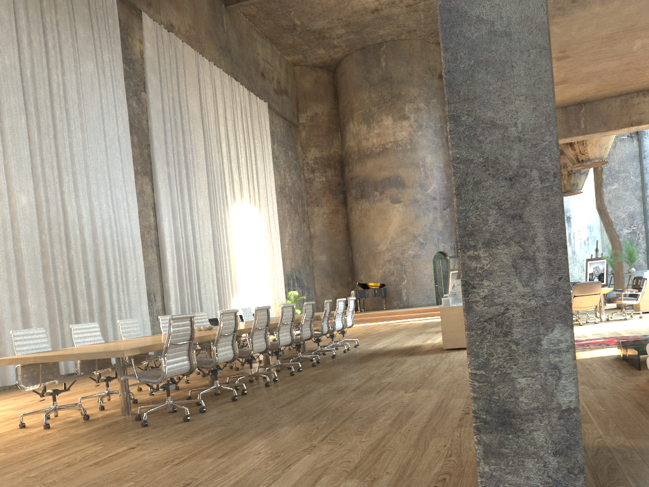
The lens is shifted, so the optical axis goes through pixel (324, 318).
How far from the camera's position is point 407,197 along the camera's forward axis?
2357 cm

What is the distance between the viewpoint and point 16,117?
10080 millimetres

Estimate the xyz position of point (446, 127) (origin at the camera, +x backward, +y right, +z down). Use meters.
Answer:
(-24.26, 5.31, -8.32)

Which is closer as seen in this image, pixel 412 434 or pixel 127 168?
pixel 412 434

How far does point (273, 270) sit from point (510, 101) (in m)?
18.3

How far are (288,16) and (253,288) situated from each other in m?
10.4

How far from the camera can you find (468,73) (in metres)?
2.42

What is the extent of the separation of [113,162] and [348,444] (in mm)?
10843

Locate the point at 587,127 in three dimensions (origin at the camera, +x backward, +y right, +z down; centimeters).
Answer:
(-917, 433, -314)

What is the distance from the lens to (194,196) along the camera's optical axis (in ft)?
51.4

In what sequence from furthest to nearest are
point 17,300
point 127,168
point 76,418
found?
point 127,168
point 17,300
point 76,418

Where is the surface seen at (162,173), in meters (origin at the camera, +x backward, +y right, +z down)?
(-14.32, -4.16, -3.74)

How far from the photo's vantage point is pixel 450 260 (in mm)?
46231

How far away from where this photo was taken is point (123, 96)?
13061 mm

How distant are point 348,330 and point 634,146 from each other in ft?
30.4

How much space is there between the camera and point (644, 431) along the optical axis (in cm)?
356

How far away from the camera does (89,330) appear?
22.6 feet

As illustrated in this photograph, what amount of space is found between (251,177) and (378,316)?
7153 millimetres

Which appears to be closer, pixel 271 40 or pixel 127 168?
pixel 127 168

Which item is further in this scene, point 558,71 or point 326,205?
point 326,205

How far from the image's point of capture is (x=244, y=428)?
15.7 ft

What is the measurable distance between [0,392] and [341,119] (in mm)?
20092

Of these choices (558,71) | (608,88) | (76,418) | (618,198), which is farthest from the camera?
(618,198)
